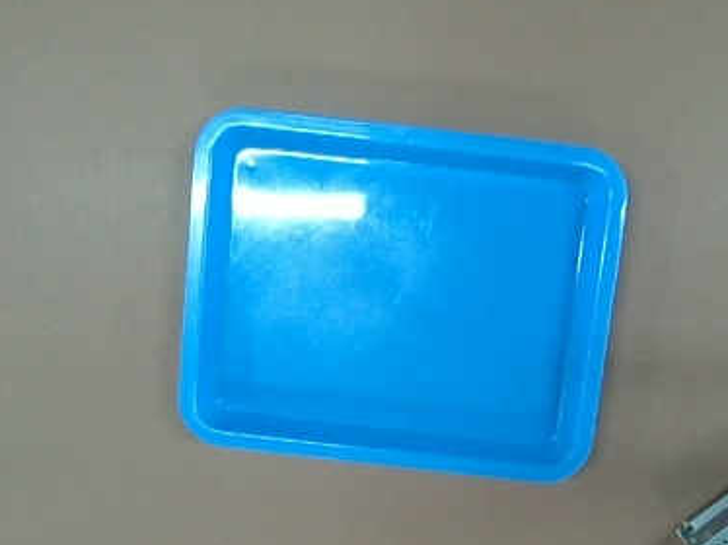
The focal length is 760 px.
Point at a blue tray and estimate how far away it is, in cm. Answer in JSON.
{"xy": [400, 289], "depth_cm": 61.8}
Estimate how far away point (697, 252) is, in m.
0.616
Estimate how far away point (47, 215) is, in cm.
60.9
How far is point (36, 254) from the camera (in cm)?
61.3
